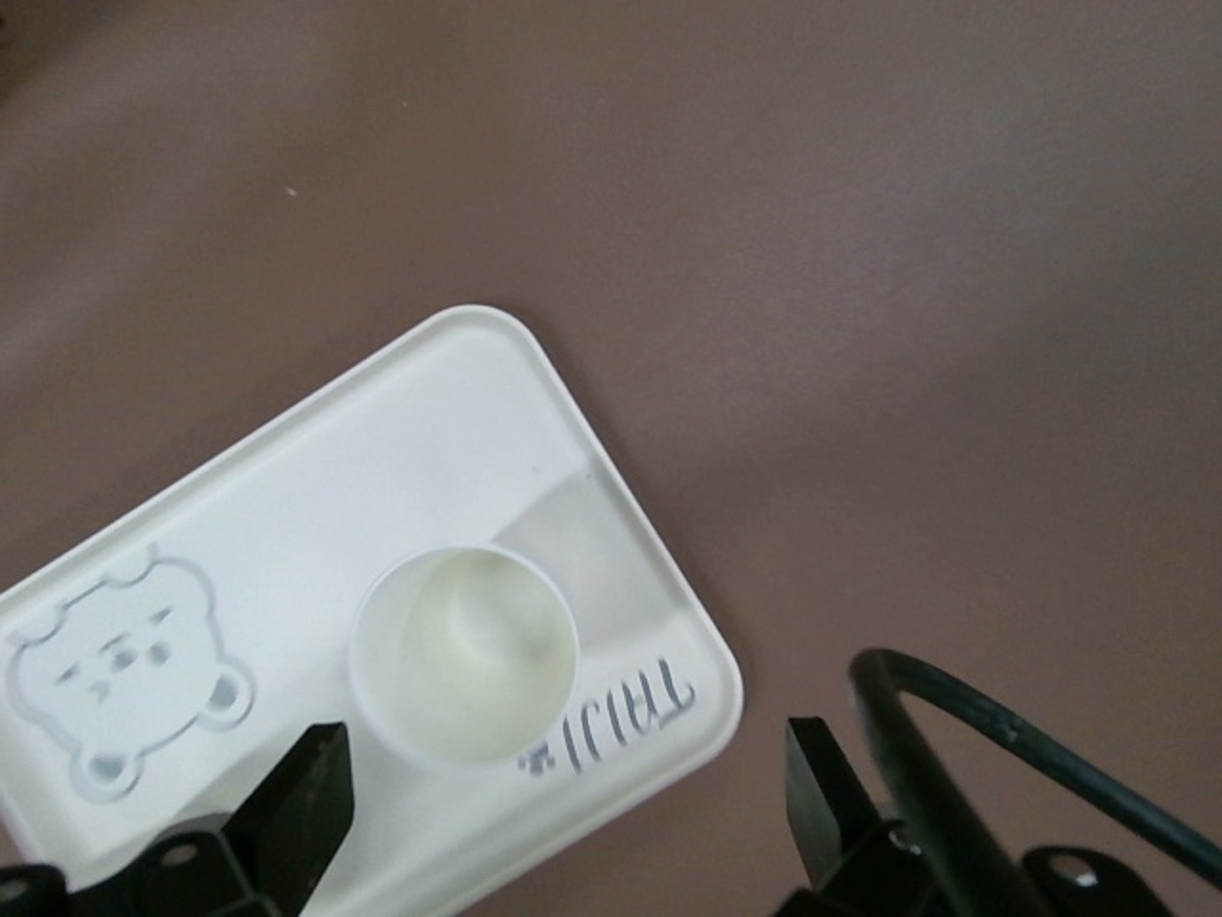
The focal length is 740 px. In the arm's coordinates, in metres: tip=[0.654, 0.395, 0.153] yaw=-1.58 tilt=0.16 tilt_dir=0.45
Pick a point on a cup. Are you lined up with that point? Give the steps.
Cup: pixel (464, 631)
Spot straight below the gripper: (613, 608)
Offset right in the picture ≈ -0.066 m
Offset up in the picture ≈ -0.009 m
Picture right, in the arm's axes = (cos(yaw), sin(yaw)) = (cos(-1.58), sin(-1.58)) = (-0.009, -1.000)
Picture up, in the arm's axes = (-sin(yaw), cos(yaw)) = (1.000, -0.009)
Move = offset right × picture right + offset up × picture up = -0.066 × (-0.009, -1.000) + (-0.009) × (1.000, -0.009) = (-0.008, 0.066) m
Goal = tip + move = (0.654, 0.395) + (-0.008, 0.066) = (0.646, 0.461) m
Distance to move = √((-0.008)² + 0.066²) = 0.066 m
Lined up (within 0.02 m)? 0.066 ≥ 0.02, so no
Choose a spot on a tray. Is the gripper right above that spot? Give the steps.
Tray: pixel (172, 654)
Spot straight below the gripper: (613, 608)
Offset right in the picture ≈ -0.200 m
Offset up in the picture ≈ -0.019 m
Picture right, in the arm's axes = (cos(yaw), sin(yaw)) = (cos(-1.58), sin(-1.58)) = (-0.009, -1.000)
Picture up, in the arm's axes = (-sin(yaw), cos(yaw)) = (1.000, -0.009)
Move = offset right × picture right + offset up × picture up = -0.200 × (-0.009, -1.000) + (-0.019) × (1.000, -0.009) = (-0.017, 0.200) m
Goal = tip + move = (0.654, 0.395) + (-0.017, 0.200) = (0.637, 0.595) m
Distance to move = √((-0.017)² + 0.200²) = 0.201 m
Lined up (within 0.02 m)? 0.201 ≥ 0.02, so no
